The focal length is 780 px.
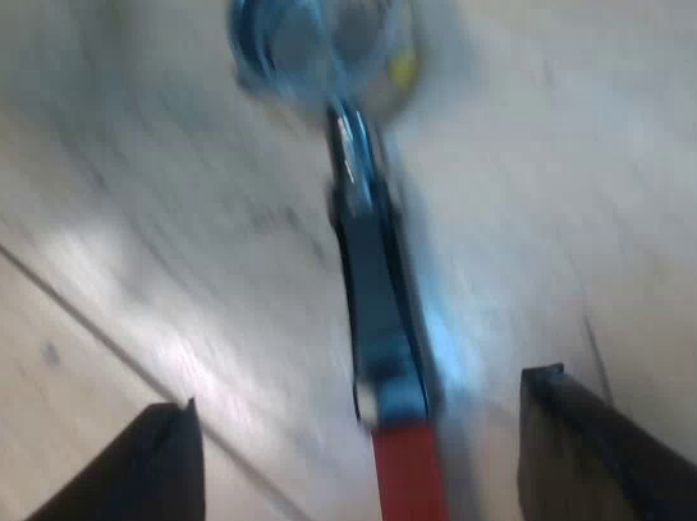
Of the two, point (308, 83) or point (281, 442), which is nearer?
point (308, 83)

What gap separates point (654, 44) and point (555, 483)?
0.699 ft

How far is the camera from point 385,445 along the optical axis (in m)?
0.258

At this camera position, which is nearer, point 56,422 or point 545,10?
point 545,10

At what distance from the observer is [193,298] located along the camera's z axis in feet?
0.984

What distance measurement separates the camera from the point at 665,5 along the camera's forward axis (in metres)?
0.275

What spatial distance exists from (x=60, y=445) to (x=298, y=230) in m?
0.125

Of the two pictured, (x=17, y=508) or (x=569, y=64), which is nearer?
(x=569, y=64)

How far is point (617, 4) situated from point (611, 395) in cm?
13.6

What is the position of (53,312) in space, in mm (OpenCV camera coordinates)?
(-117, 21, 310)

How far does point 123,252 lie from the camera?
307mm

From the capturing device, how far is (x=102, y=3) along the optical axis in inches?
12.42

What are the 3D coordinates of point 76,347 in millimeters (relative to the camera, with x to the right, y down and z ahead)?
(-107, 35, 307)

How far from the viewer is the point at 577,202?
276mm

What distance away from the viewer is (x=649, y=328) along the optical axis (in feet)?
0.880

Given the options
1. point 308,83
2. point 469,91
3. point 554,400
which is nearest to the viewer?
point 554,400

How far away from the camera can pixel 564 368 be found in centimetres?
26.9

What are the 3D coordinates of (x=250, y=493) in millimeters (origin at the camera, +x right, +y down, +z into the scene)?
(-36, 86, 288)

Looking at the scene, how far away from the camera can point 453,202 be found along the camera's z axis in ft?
0.932

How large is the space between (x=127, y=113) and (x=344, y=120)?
3.81 inches

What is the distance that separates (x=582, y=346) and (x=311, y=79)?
131 millimetres

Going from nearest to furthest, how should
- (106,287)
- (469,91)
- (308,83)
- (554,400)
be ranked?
(554,400) < (308,83) < (469,91) < (106,287)

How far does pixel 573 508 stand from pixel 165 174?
238 mm
